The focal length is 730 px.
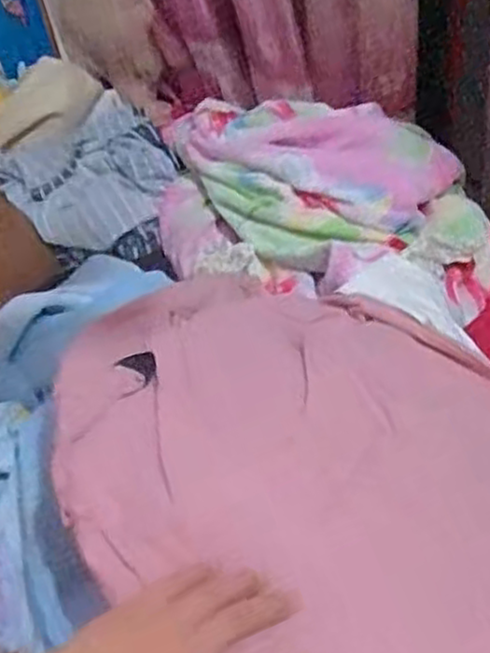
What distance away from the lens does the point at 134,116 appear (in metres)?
1.076

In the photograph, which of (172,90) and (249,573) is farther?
(172,90)

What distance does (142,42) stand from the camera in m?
1.261

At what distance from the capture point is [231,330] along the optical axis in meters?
0.615

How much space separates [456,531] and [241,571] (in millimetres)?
162

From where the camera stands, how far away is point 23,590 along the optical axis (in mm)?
620

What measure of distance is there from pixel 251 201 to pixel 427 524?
49.9 centimetres

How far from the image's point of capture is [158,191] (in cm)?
99.9

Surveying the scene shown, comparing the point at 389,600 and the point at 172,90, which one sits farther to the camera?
the point at 172,90

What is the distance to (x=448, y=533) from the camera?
0.524 m

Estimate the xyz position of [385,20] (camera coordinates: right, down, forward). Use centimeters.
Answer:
(20.1, -44.0, 101.3)

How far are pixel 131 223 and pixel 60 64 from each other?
39.3 cm

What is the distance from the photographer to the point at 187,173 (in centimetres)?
99.4

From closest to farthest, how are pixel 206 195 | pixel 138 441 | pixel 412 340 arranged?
pixel 138 441 → pixel 412 340 → pixel 206 195

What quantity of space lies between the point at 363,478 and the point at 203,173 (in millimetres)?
549

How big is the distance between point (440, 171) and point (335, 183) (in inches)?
6.00

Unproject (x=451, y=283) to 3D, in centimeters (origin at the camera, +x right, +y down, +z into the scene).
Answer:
(23.7, -5.0, 82.1)

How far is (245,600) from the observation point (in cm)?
45.2

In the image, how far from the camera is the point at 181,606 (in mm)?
437

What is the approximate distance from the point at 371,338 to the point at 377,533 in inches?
7.97

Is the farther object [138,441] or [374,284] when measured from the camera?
[374,284]

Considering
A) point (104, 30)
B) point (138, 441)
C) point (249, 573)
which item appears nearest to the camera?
point (249, 573)

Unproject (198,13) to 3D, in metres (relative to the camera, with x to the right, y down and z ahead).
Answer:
(-0.077, -0.521, 1.198)
